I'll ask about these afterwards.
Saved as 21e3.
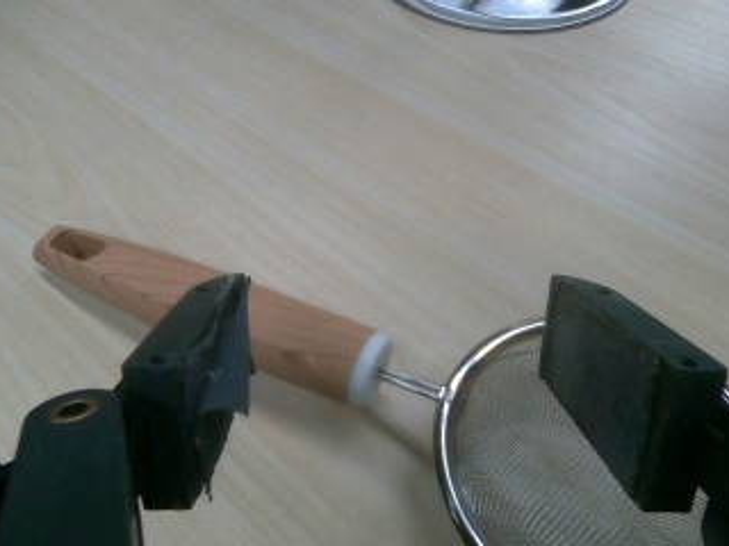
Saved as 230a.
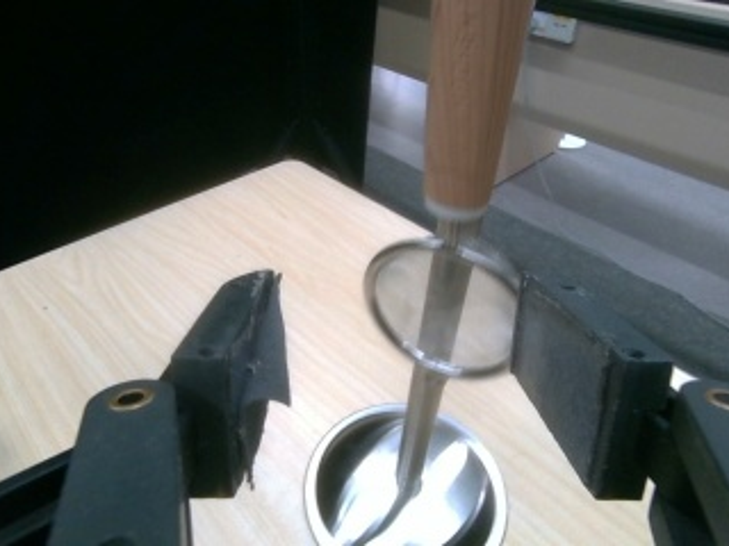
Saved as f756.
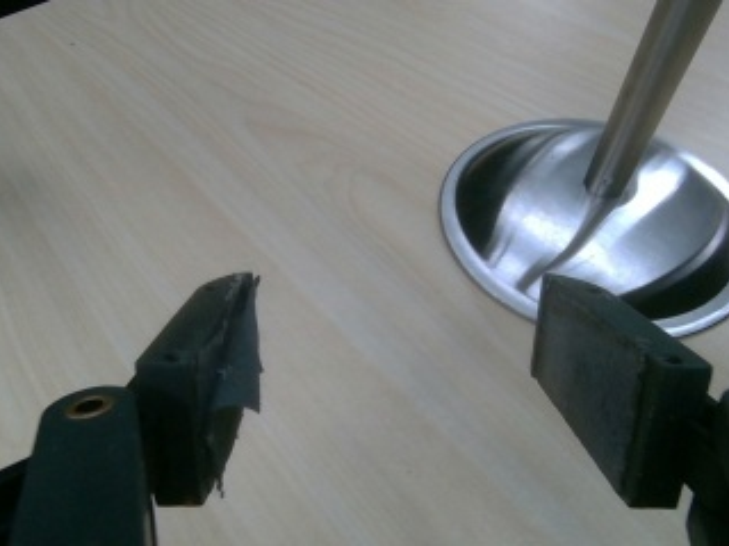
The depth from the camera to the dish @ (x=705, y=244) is 22.9 cm.
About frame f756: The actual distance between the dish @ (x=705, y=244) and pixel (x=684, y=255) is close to 1.3 cm.
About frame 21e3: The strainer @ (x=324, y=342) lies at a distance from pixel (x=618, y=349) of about 6.7 cm.
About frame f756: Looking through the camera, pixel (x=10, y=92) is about 34.5 cm away.
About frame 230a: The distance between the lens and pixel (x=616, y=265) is 174.0 cm.
